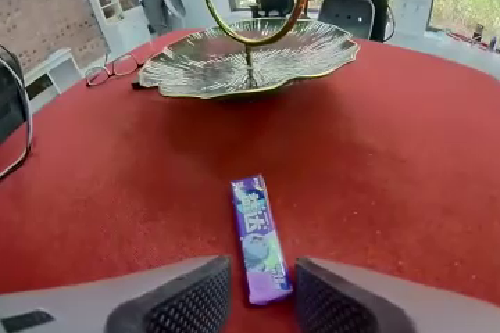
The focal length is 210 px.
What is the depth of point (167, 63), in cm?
24.2
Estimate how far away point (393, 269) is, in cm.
9.7
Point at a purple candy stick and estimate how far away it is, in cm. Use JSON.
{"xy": [260, 236], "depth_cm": 10.9}
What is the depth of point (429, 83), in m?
0.221
